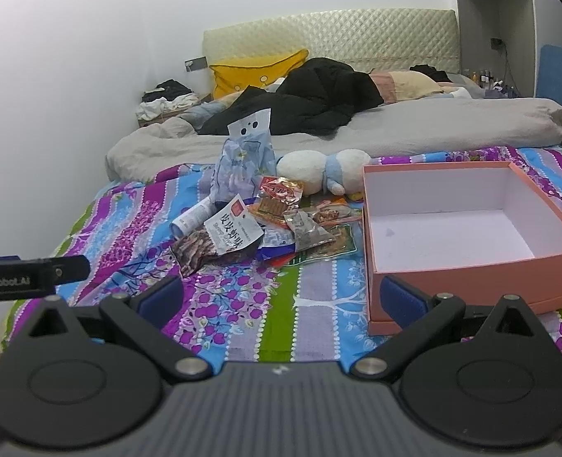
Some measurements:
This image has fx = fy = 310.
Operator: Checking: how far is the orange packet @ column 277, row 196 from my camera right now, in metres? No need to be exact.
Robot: 0.64 metres.
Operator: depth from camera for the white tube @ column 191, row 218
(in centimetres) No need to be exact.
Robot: 64 centimetres.
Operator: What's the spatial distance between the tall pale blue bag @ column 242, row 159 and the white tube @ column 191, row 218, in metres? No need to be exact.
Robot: 0.19 metres.
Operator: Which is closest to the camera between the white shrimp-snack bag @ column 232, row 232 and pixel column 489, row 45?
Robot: The white shrimp-snack bag @ column 232, row 232.
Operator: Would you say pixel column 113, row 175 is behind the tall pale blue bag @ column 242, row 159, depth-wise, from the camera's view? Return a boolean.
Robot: True
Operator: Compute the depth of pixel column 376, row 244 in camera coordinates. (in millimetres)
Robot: 541 millimetres.
